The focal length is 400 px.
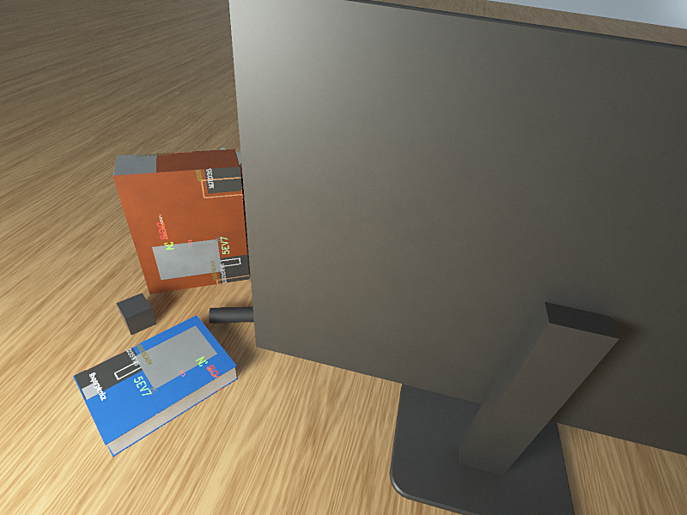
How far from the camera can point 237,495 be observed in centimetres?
46.4

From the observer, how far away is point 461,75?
25.5 centimetres

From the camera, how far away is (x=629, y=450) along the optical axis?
55.0cm

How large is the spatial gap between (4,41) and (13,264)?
151.2cm

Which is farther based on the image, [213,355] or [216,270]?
[216,270]

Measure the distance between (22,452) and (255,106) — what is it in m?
0.499

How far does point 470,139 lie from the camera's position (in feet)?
0.916

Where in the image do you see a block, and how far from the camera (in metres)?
(136,313), 0.601 metres

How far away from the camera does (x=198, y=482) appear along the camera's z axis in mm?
470

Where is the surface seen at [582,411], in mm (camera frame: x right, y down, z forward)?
(256, 165, 431)

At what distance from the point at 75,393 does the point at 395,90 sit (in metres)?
0.560

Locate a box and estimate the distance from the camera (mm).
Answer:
(185, 217), 609 mm

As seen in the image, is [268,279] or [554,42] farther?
[268,279]

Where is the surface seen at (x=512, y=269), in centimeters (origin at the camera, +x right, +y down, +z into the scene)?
(14.2, 1.0, 33.8)

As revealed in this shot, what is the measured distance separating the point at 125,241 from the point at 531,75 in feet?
2.494

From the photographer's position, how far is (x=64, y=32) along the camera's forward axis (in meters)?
1.814

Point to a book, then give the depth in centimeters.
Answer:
[154,383], 52.6 centimeters

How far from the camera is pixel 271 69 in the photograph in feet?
0.919

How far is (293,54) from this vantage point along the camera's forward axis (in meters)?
0.270

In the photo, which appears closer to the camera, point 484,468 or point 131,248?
point 484,468
